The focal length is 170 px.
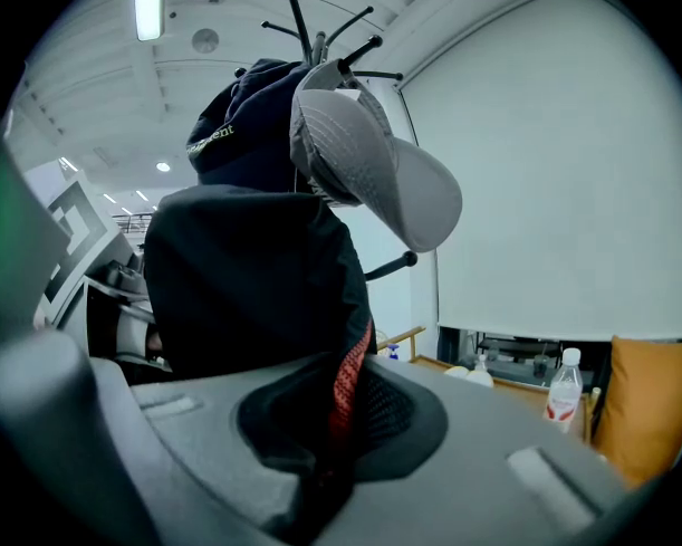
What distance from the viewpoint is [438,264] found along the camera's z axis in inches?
33.56

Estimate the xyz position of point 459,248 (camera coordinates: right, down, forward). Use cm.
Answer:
(59.5, -12.2, 73.5)

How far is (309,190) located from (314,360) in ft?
0.50

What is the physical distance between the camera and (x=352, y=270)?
0.11 meters

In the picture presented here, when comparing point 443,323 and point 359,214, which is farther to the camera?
point 359,214

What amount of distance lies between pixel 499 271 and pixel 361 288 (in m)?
0.81

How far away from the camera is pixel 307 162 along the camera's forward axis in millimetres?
123

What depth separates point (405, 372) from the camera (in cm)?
7.3

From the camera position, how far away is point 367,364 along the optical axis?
8.7cm

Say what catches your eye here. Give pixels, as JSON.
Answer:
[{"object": "garment", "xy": [257, 285]}]

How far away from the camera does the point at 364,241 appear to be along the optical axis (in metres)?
1.13

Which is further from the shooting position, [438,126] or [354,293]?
[438,126]

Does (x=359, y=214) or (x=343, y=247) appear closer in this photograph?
(x=343, y=247)

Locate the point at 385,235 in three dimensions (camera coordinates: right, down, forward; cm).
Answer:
(26.1, -22.3, 95.1)

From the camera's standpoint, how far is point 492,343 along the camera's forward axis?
3.221 ft

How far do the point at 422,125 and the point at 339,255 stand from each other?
1343 millimetres

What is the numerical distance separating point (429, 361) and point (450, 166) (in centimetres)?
99.0

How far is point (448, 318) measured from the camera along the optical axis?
2.610 ft
